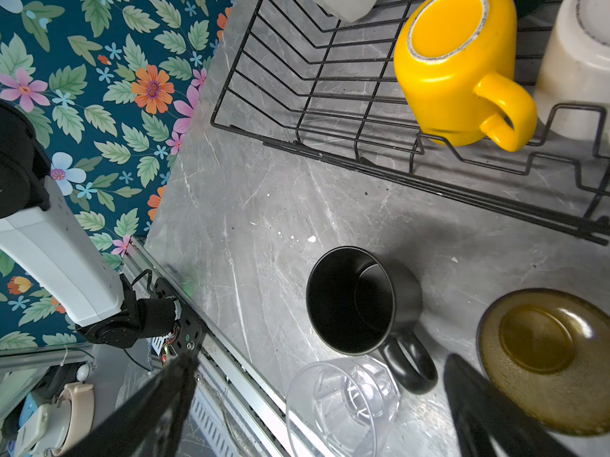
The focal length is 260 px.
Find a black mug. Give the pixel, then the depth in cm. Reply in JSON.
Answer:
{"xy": [353, 301], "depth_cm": 29.4}

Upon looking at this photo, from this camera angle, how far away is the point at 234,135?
0.521 meters

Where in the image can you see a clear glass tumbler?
(341, 404)

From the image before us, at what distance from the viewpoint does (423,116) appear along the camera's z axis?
210 millimetres

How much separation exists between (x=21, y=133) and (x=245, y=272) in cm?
28.5

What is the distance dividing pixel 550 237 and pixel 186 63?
0.818 meters

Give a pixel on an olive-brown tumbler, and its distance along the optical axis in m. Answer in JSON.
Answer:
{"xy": [562, 360], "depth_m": 0.193}

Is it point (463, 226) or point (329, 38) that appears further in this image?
point (329, 38)

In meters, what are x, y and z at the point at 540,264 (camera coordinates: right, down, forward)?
(0.202, 0.029, 0.212)

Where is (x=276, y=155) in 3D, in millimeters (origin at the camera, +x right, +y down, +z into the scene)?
(-46, -116, 434)

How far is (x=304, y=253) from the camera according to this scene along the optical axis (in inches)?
14.25

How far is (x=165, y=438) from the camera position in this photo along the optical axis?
0.084m

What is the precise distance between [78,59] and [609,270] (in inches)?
34.20

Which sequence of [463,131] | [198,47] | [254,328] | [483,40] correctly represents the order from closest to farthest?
1. [483,40]
2. [463,131]
3. [254,328]
4. [198,47]

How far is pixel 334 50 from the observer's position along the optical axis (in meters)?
0.397

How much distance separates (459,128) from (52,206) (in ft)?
1.266

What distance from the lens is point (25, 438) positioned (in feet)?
1.870

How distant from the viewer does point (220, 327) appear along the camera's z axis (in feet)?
1.424

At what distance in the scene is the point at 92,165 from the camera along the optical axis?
613 millimetres

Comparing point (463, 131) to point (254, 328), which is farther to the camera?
point (254, 328)

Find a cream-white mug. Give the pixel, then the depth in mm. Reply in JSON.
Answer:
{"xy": [599, 67], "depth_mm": 133}

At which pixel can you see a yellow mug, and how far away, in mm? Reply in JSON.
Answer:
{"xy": [448, 71], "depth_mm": 165}
